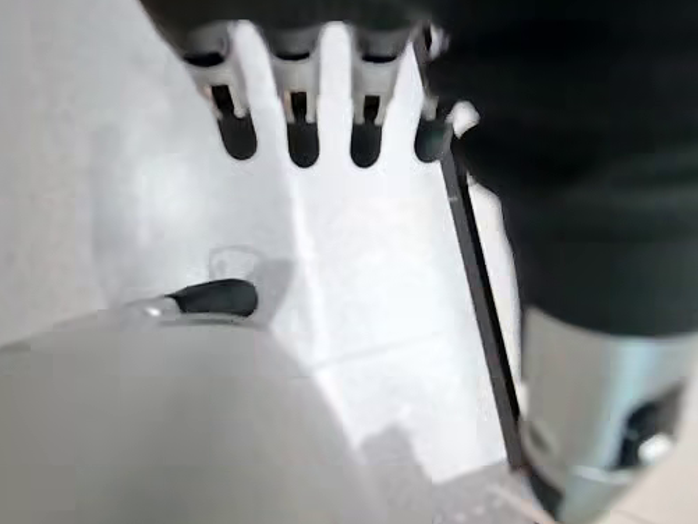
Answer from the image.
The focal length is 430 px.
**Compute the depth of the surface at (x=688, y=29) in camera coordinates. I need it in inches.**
About 2.5 inches.

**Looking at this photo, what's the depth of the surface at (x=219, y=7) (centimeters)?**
About 7.1 centimeters.

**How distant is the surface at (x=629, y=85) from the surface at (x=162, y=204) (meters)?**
About 0.614 meters.

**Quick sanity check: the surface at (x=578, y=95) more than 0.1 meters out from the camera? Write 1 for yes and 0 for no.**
0

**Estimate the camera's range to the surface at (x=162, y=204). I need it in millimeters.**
About 604 millimeters.

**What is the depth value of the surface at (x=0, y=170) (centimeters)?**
About 58.2 centimeters.

